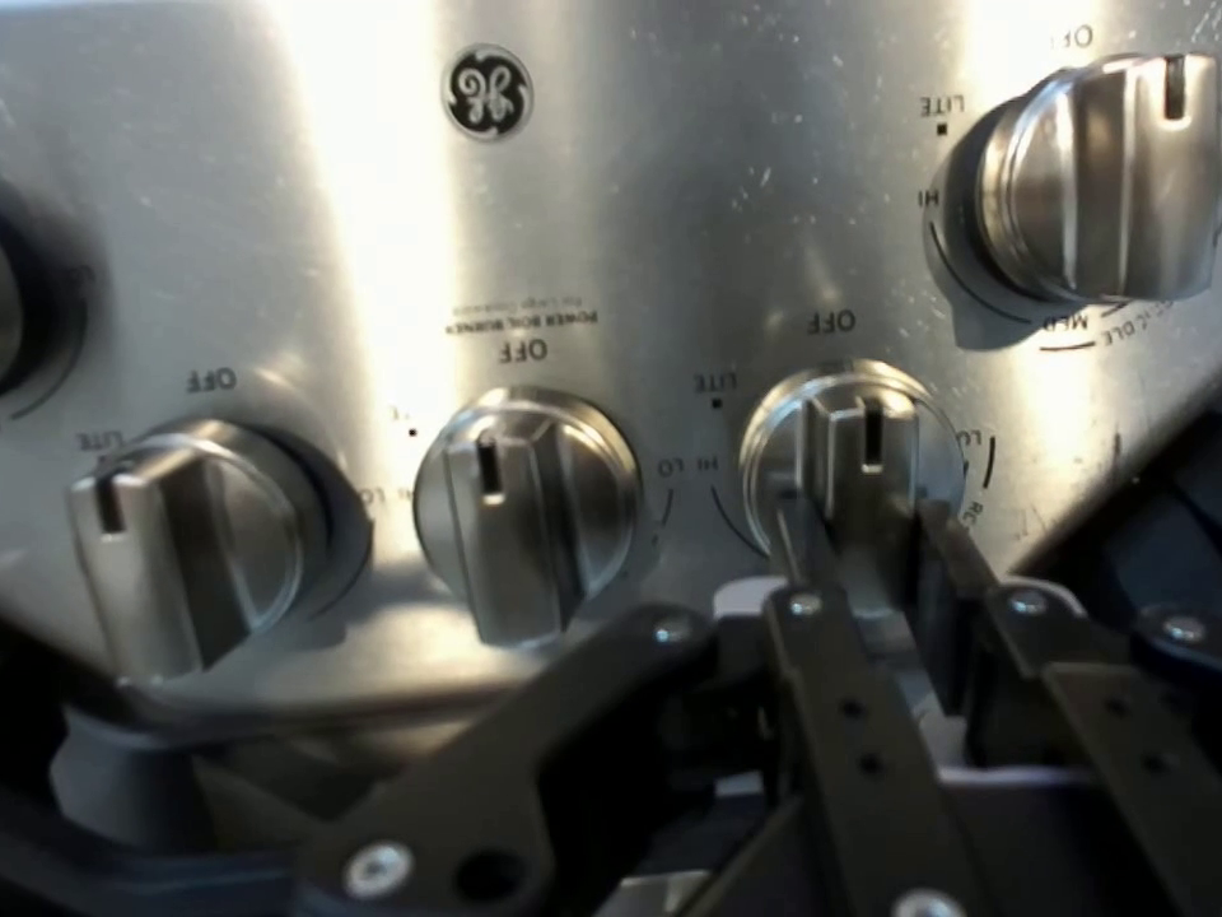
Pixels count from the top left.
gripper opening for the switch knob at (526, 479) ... 1.7in
